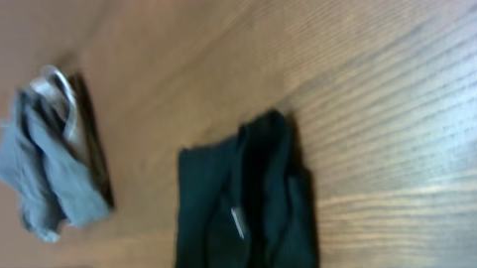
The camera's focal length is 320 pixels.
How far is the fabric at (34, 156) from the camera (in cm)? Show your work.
Real span ≈ 21.5 cm
Opposite edges: (12, 115), (70, 223)
Apparent span = √((70 - 12)² + (223 - 115)²) = 123 px
Distance from the camera = focal length × real span / apparent span = 320 × 21.5 / 123 = 55.9 cm
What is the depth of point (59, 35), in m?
0.57
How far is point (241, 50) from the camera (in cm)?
36.2
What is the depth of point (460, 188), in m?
0.25
